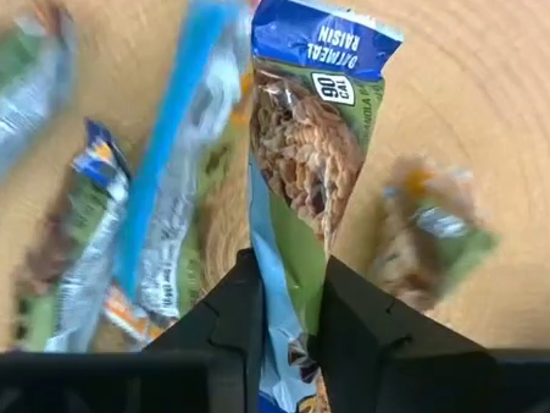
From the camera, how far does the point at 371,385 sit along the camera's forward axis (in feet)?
0.214

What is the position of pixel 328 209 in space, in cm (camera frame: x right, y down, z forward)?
(1.1, 0.1, 8.2)

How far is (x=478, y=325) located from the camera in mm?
162

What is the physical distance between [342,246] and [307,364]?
0.077 meters

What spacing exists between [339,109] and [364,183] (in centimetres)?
6.8

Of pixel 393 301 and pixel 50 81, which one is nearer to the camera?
pixel 393 301

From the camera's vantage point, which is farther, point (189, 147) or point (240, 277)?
point (189, 147)

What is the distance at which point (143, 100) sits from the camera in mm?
148

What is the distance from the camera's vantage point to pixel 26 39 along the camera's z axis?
0.132 meters

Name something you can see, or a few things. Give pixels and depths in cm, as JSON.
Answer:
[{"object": "blue-and-green bar", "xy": [314, 131], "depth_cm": 8.4}]

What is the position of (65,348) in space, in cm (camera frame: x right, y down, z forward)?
(-8.1, 5.5, 14.9)

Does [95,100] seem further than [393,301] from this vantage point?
Yes

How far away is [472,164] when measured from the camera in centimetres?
14.8

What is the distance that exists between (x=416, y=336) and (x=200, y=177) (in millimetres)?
93

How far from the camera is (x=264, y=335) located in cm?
8.5

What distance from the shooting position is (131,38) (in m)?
0.144

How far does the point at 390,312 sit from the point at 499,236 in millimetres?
105

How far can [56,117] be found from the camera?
0.152 meters
